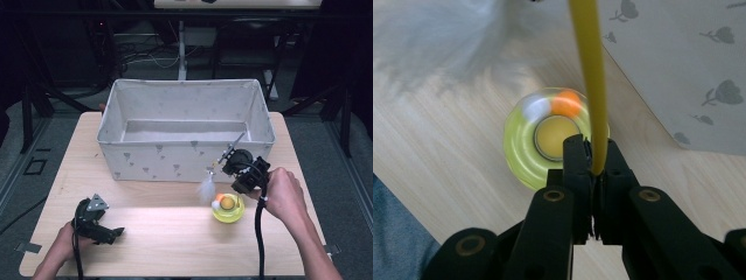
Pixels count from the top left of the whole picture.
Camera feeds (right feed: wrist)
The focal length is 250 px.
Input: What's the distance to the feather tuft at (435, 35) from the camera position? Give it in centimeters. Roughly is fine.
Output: Approximately 26 centimeters.
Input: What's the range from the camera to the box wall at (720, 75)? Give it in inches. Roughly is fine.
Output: The depth is 6 inches.
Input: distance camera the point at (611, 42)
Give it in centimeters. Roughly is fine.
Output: It's roughly 25 centimeters from the lens.
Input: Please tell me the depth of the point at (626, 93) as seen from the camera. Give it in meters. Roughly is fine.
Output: It's about 0.28 meters away.
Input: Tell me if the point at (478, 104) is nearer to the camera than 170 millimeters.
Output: No.
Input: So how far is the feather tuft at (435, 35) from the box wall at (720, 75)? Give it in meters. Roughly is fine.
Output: Roughly 0.26 meters.
